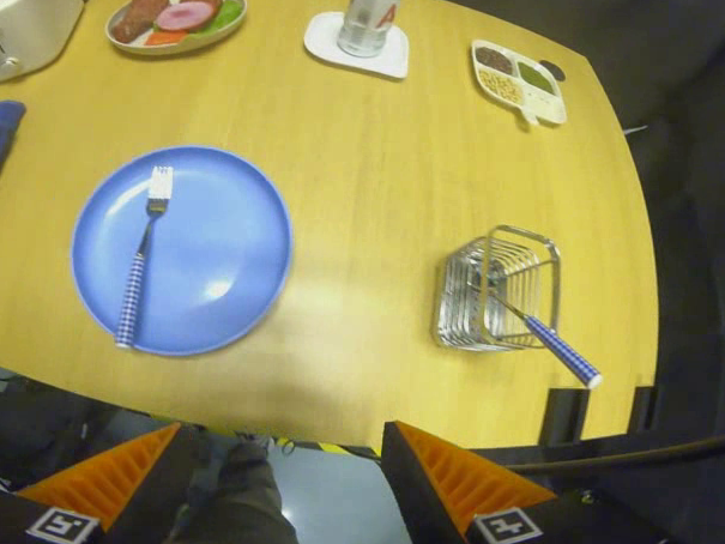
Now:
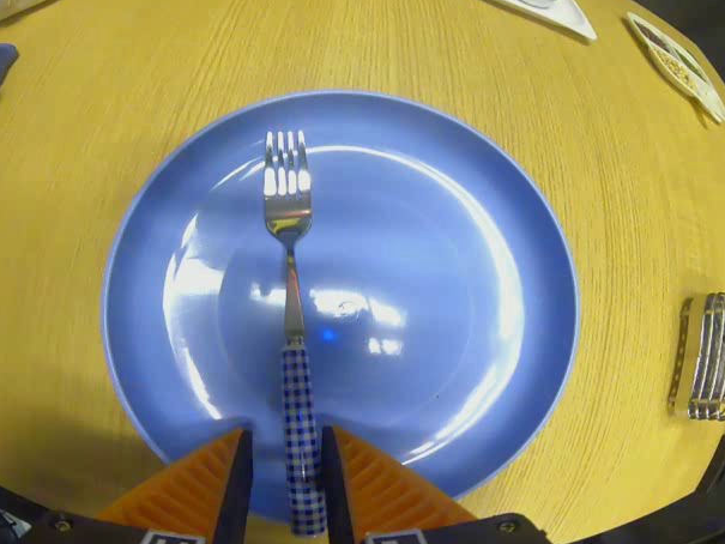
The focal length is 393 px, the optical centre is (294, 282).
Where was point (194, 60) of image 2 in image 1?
[125, 124]
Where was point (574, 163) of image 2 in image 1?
[339, 171]
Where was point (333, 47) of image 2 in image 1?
[200, 114]
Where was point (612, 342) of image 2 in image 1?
[358, 277]
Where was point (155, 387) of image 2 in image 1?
[89, 283]
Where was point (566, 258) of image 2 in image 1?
[290, 231]
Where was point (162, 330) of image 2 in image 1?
[96, 258]
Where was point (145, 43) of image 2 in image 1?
[100, 111]
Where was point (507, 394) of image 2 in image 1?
[261, 294]
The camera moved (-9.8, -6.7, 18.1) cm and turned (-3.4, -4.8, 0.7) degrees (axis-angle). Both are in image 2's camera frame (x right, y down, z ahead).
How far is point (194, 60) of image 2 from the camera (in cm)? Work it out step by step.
Same point in image 1: (125, 124)
Lens distortion: too large to triangulate
Estimated depth ~ 19.9 cm
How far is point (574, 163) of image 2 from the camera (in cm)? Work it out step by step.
Same point in image 1: (339, 171)
Lens distortion: too large to triangulate
Estimated depth ~ 18.8 cm
